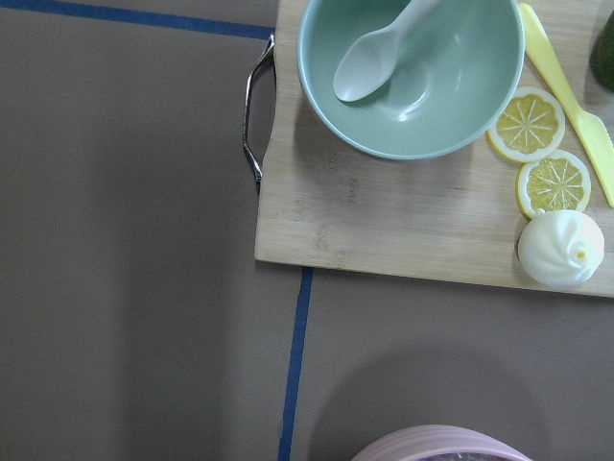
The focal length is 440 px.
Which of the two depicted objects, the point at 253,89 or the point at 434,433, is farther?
the point at 253,89

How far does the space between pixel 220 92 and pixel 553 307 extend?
31.6 cm

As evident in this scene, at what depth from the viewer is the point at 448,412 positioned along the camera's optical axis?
0.362 m

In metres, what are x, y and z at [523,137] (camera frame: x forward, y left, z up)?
(0.343, -0.167, 0.071)

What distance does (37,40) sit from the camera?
13.63 inches

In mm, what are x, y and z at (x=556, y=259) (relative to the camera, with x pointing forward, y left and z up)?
(321, -180, -22)

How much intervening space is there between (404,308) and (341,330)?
0.177ft

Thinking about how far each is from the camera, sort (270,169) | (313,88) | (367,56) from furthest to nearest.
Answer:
(270,169), (367,56), (313,88)

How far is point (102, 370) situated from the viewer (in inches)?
14.15

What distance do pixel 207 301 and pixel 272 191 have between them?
10.3cm

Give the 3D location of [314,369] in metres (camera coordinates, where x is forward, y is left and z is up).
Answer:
(0.360, -0.005, -0.114)

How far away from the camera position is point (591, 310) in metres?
0.358

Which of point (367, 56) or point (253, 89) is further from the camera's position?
point (253, 89)

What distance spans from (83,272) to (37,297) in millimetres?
43

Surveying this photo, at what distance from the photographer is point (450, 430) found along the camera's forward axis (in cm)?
31.6

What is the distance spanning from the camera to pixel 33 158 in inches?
13.82

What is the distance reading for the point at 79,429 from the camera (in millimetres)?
362

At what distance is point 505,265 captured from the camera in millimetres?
349

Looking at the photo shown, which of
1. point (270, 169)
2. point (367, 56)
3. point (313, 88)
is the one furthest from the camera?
point (270, 169)

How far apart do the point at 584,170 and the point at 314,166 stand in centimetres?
21.1

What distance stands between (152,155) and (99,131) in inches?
1.79

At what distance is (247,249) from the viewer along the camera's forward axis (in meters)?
0.355

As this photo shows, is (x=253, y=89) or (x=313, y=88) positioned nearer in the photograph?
(x=313, y=88)
